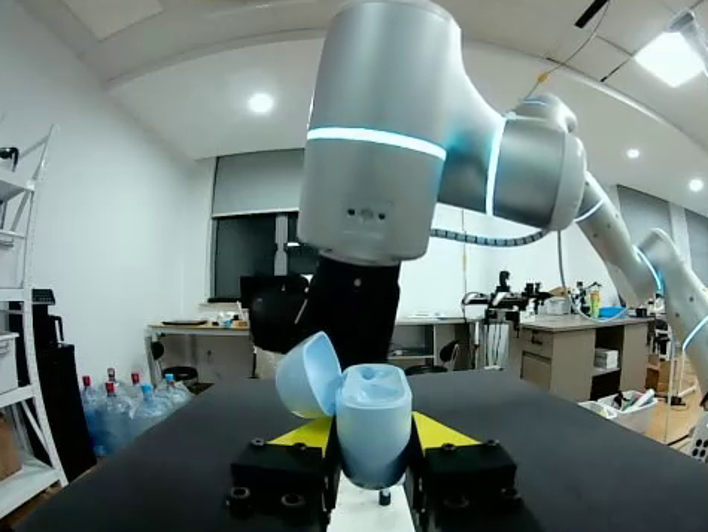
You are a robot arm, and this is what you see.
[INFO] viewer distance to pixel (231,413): 44.4 centimetres
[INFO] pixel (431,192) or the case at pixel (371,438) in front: the case at pixel (371,438)
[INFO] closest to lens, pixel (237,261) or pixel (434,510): pixel (434,510)
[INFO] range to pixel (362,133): 16.6 centimetres
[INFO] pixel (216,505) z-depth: 20.2 centimetres
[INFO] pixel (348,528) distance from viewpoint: 18.0 centimetres
